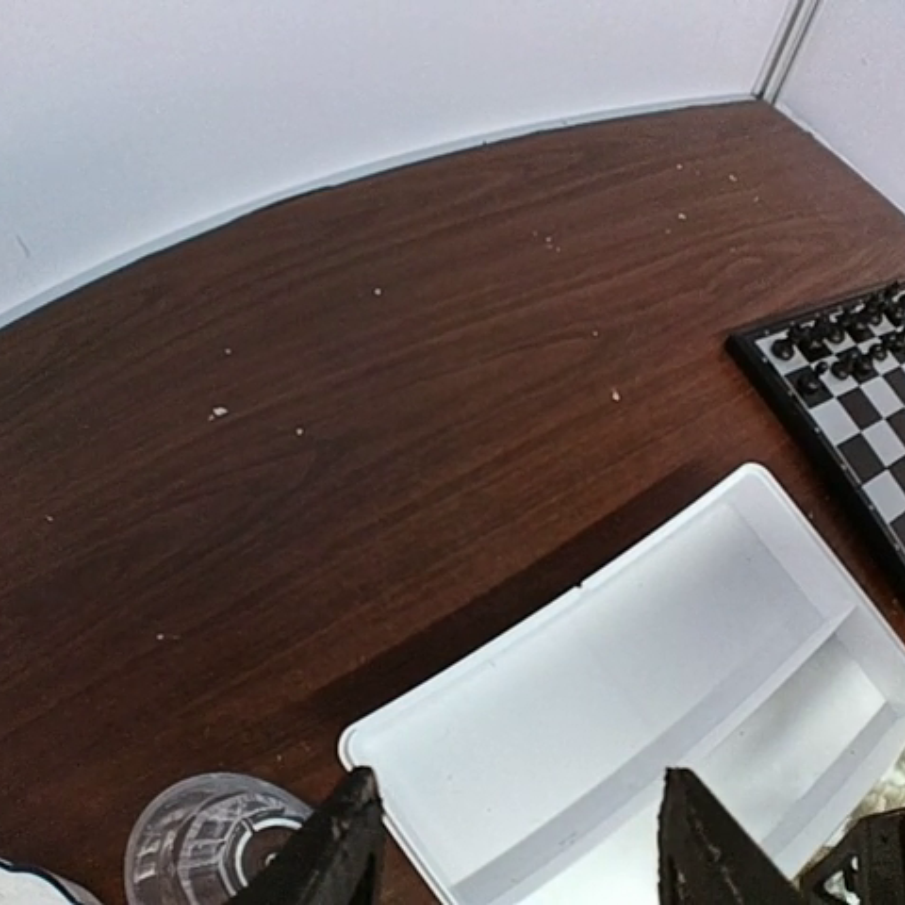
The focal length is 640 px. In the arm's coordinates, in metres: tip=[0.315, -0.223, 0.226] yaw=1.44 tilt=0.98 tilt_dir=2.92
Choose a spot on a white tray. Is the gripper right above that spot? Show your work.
White tray: at (723, 651)
Spot straight below the gripper: (461, 812)
Error right in the picture ≈ 0.141 m
Error up in the picture ≈ 0.085 m
Picture right, in the arm's axes = (cos(yaw), sin(yaw)) = (cos(1.44), sin(1.44)) = (0.130, 0.991)
Picture up, in the arm's axes = (-sin(yaw), cos(yaw)) = (-0.991, 0.130)
Move = error right · picture right + error up · picture up = 0.141 · (0.130, 0.991) + 0.085 · (-0.991, 0.130) = (-0.066, 0.151) m
Goal = tip + move = (0.315, -0.223) + (-0.066, 0.151) = (0.249, -0.072) m
Length of the move = √((-0.066)² + 0.151²) = 0.165 m
Lined up (within 0.02 m)? 0.165 ≥ 0.02, so no
